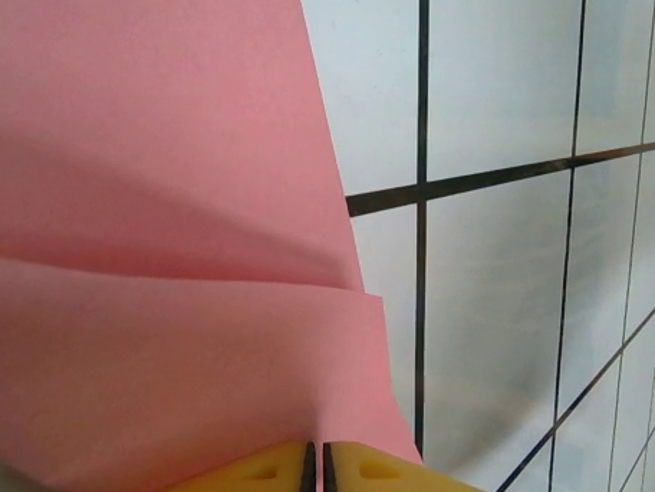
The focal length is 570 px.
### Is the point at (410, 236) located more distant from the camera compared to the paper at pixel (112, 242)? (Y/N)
Y

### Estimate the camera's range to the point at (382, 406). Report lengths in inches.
4.5 in

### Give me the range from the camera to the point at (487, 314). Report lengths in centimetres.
15.6 cm

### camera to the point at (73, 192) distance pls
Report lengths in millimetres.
63 mm

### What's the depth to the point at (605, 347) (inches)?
10.4 in

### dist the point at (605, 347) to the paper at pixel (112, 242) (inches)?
10.1 in

